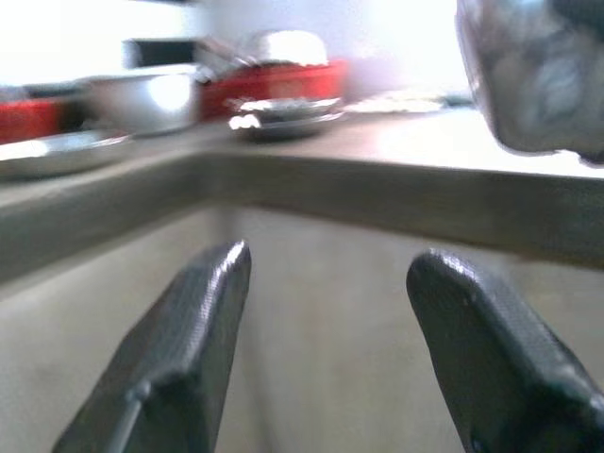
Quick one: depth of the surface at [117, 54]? ~101.0 centimetres.
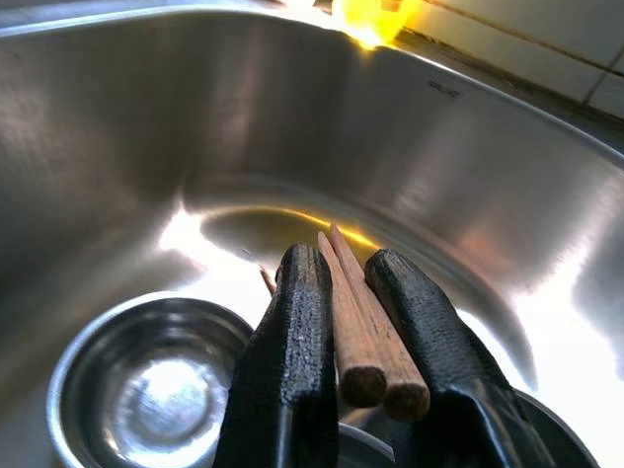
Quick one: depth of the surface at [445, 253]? ~43.0 centimetres.
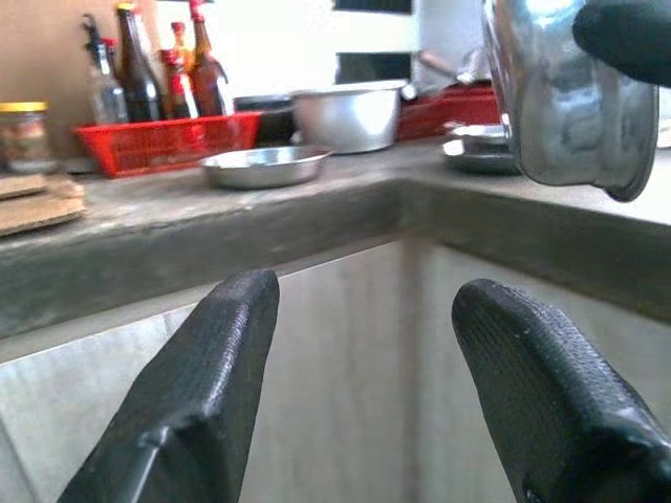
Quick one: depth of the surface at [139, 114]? ~72.1 centimetres.
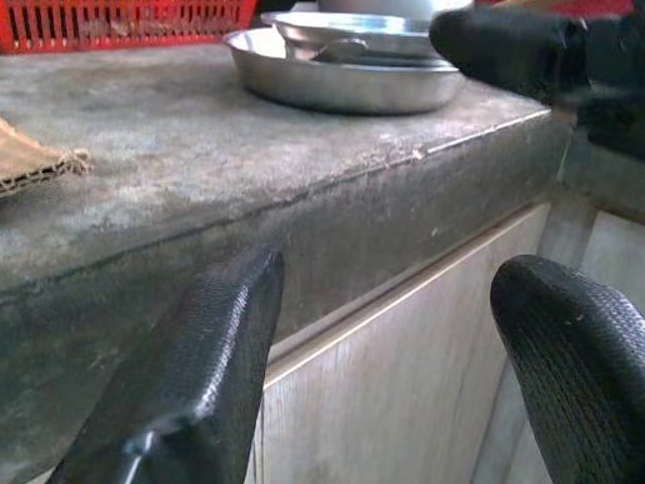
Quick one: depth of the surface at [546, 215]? ~45.1 centimetres.
